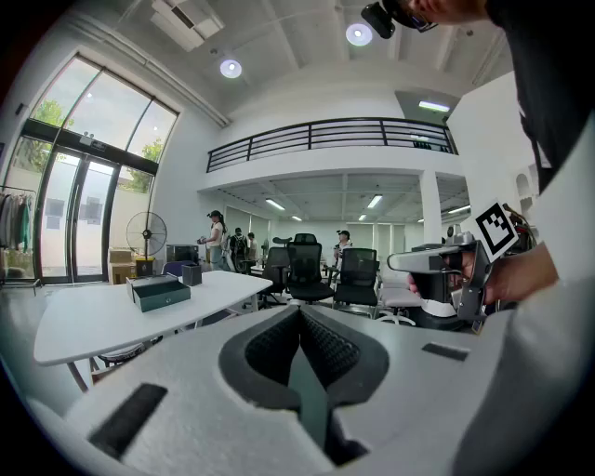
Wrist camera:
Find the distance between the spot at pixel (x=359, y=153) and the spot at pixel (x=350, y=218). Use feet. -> 12.0 feet
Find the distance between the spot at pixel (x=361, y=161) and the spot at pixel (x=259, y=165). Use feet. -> 7.0 feet
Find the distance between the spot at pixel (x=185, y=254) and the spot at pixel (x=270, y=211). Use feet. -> 12.8 feet
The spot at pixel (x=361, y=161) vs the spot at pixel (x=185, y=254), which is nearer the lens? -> the spot at pixel (x=361, y=161)
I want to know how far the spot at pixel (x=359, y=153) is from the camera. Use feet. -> 7.4 feet
